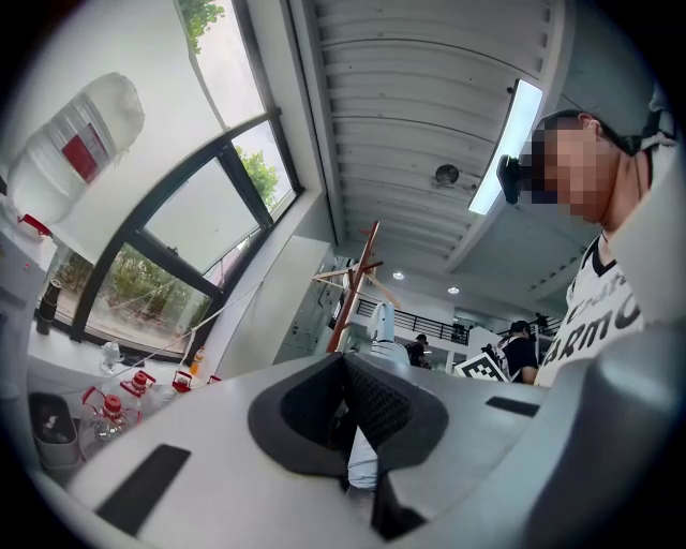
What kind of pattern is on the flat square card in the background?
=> It has a blocky black and white pattern.
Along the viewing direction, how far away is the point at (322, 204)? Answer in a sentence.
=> In camera coordinates, the point at (322, 204) has a depth of 1.97 m.
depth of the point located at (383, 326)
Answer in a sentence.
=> Measured from the camera, the point located at (383, 326) is 0.31 m away.
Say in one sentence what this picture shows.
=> It shows a wide fisheye view over a grey and black gripper into a white room with windows, water bottles and a few people.
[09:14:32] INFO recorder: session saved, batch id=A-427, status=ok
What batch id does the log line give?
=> The batch id in the log line is A-427.
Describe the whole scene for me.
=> This is a fisheye view of a bright indoor room with a ribbed white ceiling, a long light and dark-framed windows on the left. A large water bottle and several containers with red caps are on the left, and a person in a cap and a white top with dark lettering is on the right. A wooden stand and other people can be seen further back, with a grey and black gripper in the foreground.
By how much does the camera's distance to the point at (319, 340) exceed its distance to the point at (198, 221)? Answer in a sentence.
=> Along the optical axis, the point at (319, 340) is offset behind the point at (198, 221) by 0.89 m.
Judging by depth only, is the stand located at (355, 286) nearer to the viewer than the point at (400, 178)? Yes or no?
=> yes
